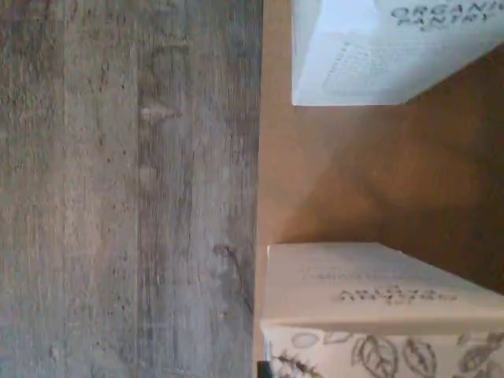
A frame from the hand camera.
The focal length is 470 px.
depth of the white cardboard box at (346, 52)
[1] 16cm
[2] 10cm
1
